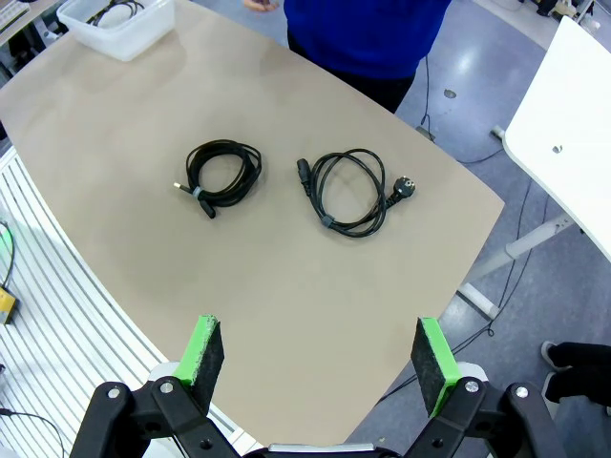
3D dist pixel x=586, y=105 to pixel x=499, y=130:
104.7 centimeters.
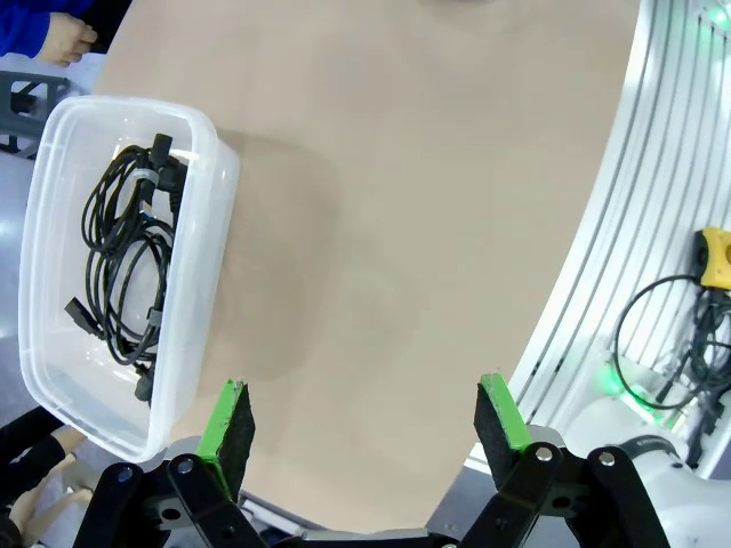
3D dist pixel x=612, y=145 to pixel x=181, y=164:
53.4 centimeters.
